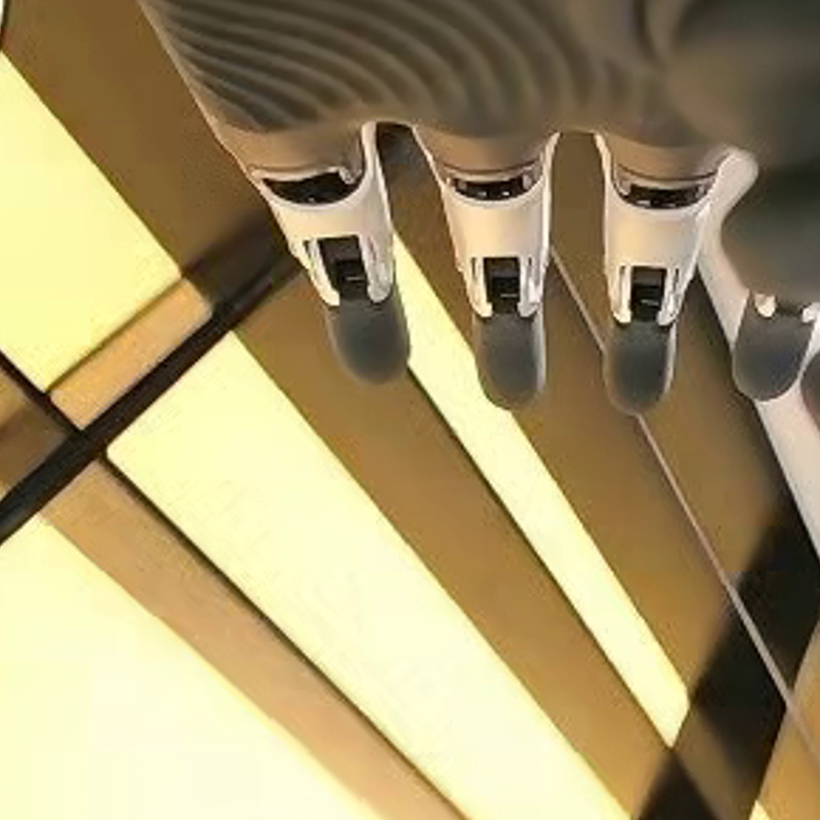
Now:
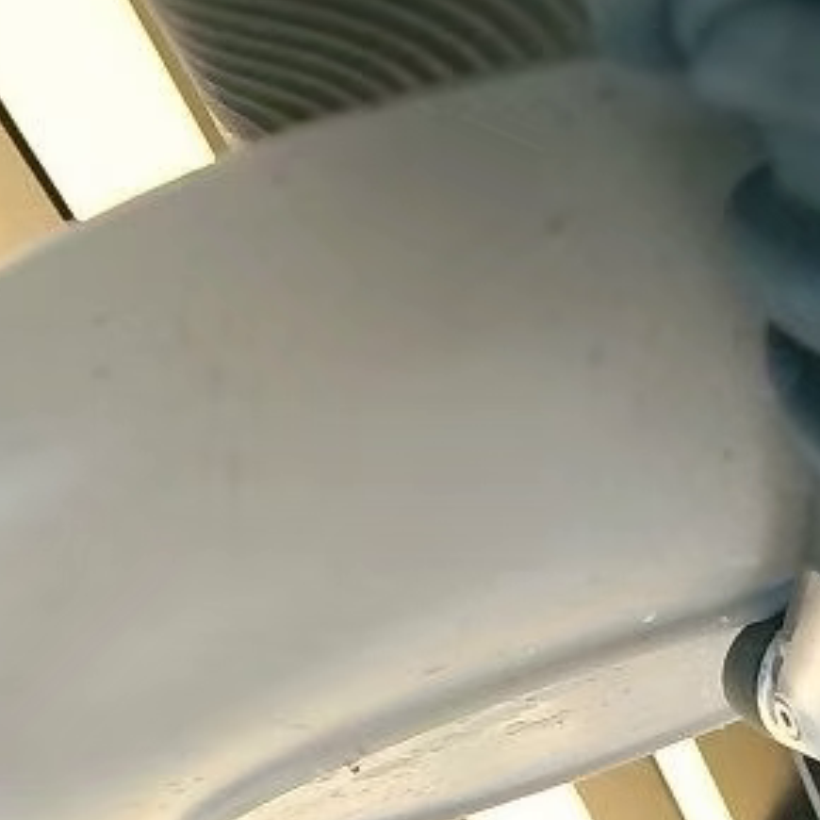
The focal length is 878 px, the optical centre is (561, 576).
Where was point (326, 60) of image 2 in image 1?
moved
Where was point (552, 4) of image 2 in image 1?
moved
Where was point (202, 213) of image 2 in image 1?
moved
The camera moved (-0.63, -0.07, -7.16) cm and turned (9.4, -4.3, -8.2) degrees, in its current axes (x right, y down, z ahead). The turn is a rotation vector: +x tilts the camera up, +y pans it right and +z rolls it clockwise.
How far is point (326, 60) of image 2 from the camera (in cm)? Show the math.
In image 1: it moved, so can't triangulate
Depth by eye: about 8.8 cm
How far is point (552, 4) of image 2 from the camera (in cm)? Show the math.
In image 1: it moved, so can't triangulate
Depth by eye: about 7.7 cm
